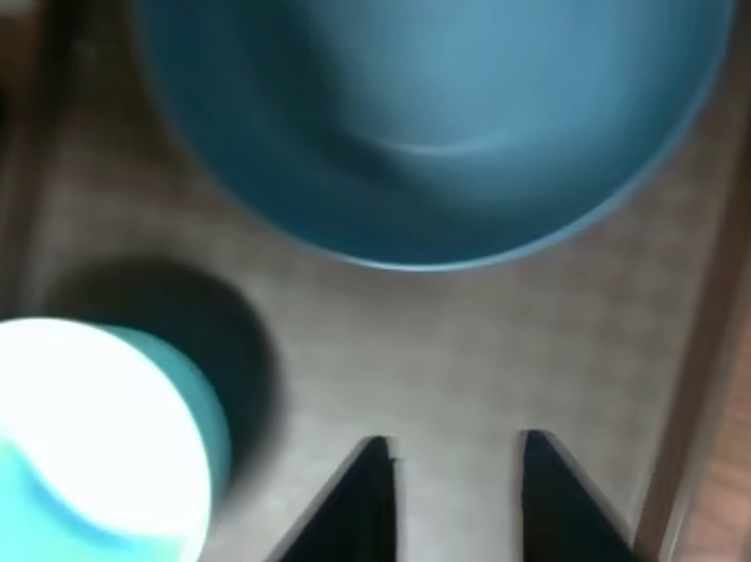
### how much sideways and how much vertical for the gripper to target the round blue plate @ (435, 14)
Measure in cm. Digits only. Count right and up as positive.
-0.4, 3.5

### Is the light blue cup @ (59, 476) to the gripper's left or to its right?
left

### Advance the TCP 14 cm along its approach direction: would it remain short of the round blue plate? Write 1 for yes and 0 for no.
1

